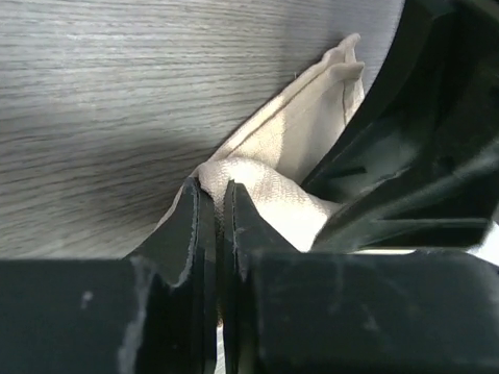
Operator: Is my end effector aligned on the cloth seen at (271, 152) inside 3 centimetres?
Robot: no
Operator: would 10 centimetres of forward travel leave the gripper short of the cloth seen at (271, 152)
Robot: no
